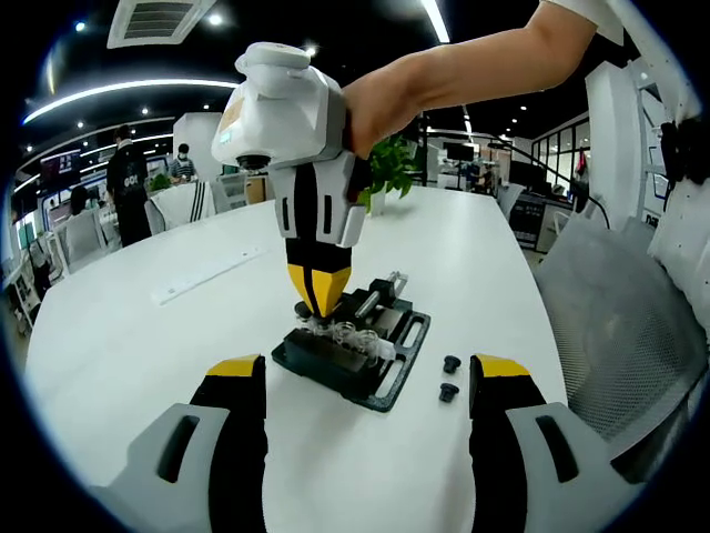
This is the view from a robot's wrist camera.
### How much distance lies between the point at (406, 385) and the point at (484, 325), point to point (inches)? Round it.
approx. 6 in

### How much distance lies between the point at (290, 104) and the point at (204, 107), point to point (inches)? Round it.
approx. 241 in

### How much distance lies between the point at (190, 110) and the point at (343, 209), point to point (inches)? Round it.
approx. 247 in

